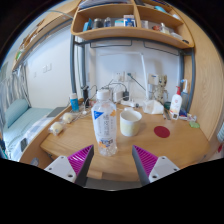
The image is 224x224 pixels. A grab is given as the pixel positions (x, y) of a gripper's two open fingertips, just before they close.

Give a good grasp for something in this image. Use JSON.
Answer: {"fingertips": [[118, 122], [141, 125]]}

